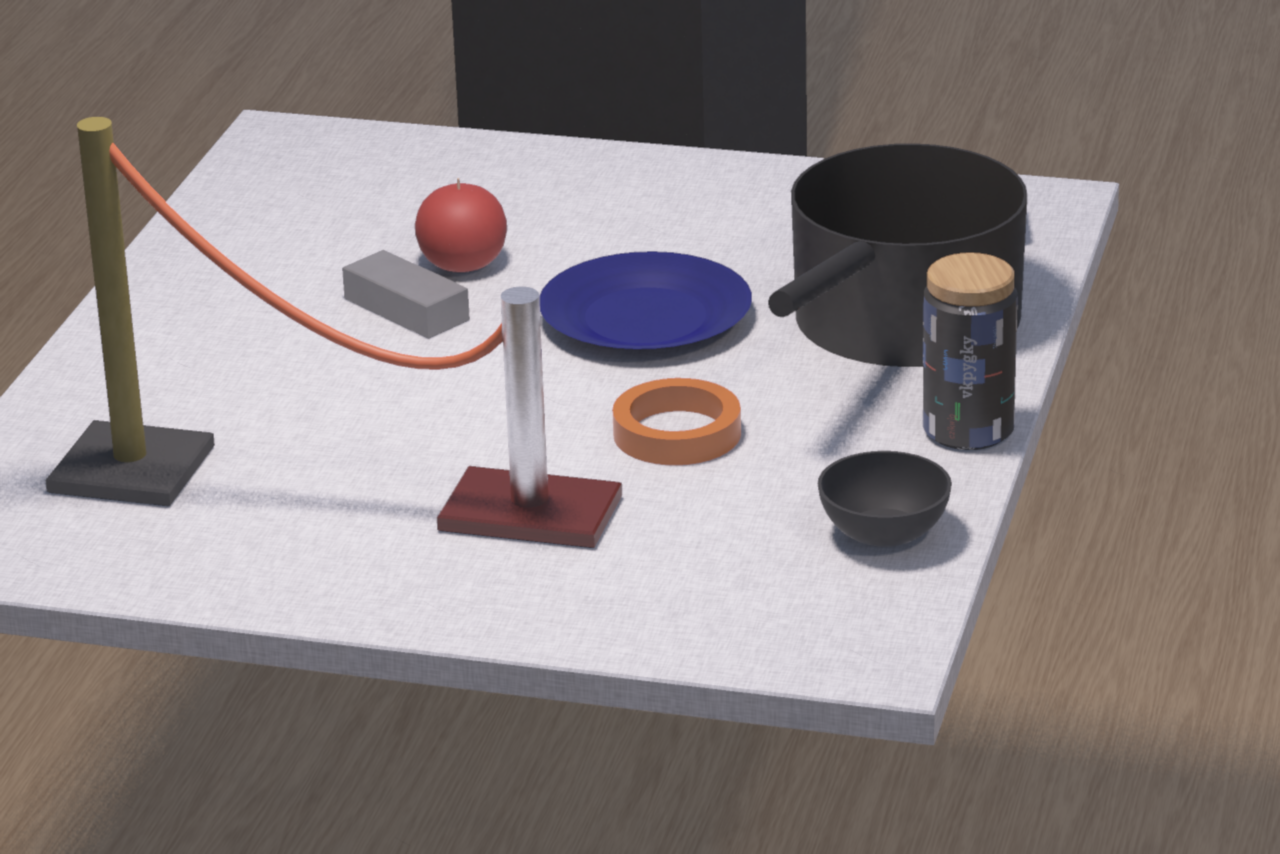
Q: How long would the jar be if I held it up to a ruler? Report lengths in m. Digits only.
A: 0.16
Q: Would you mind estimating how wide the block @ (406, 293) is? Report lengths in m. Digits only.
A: 0.06
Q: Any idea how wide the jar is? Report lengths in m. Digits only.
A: 0.07
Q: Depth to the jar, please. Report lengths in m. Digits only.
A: 2.98
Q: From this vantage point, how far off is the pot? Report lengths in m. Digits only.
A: 3.30
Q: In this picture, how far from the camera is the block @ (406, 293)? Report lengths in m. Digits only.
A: 3.23
